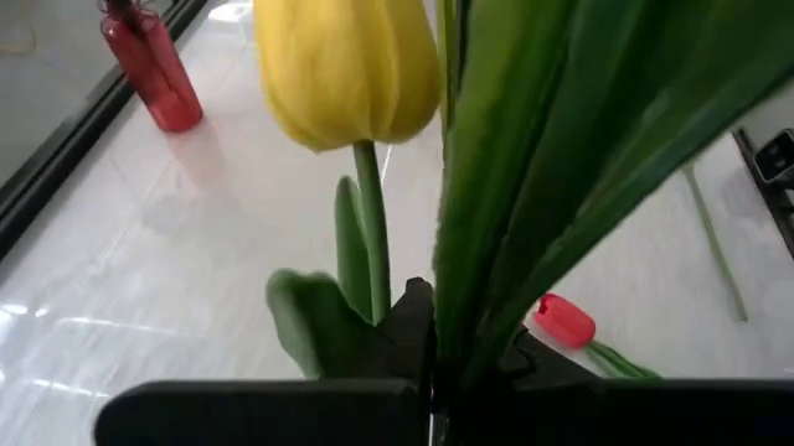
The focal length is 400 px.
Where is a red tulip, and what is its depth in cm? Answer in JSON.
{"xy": [566, 322], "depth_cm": 31.2}
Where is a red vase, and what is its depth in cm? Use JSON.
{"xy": [133, 29], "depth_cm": 36.2}
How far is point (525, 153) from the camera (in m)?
0.061
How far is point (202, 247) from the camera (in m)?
0.371
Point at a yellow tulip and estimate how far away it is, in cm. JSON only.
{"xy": [349, 57], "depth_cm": 8.1}
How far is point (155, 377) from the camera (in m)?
0.307
